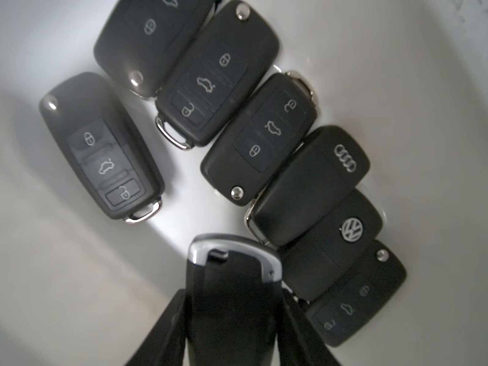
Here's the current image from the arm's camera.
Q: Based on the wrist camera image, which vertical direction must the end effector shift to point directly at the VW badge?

up

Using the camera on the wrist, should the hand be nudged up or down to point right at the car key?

up

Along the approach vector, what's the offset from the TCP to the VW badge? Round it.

1in

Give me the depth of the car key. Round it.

3in

